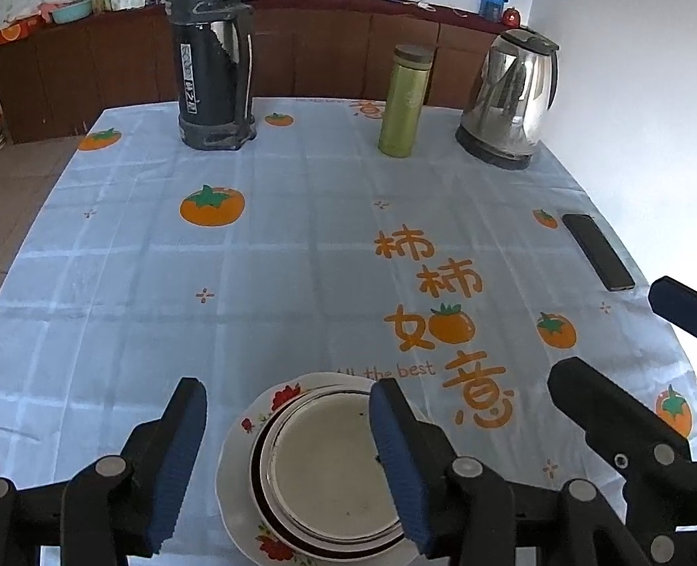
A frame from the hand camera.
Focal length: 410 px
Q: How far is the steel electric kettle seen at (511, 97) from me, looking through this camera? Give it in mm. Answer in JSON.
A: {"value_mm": 635}
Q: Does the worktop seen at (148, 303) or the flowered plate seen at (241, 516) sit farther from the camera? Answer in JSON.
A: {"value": "worktop"}
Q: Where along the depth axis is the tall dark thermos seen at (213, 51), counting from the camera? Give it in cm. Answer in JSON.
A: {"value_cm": 49.7}
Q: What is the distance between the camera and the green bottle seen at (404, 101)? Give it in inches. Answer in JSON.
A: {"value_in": 23.5}
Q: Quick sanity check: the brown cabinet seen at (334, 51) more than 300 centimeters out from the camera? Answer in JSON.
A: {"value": false}
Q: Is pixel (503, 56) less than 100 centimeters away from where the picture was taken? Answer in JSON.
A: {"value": true}
